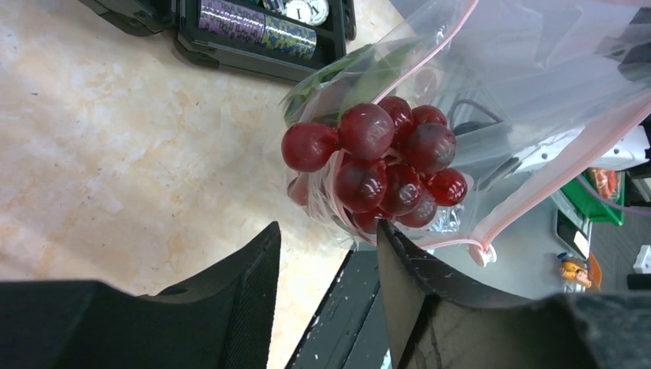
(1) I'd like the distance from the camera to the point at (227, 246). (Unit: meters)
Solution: The depth is 0.361 meters.
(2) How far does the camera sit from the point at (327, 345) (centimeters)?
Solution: It's roughly 39.8 centimeters from the lens.
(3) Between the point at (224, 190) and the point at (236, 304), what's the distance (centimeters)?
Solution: The distance is about 31.2 centimeters.
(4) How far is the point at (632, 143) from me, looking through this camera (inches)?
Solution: Looks like 17.0 inches.
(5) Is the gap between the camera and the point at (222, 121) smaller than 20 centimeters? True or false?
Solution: false
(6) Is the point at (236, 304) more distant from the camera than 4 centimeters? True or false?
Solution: true
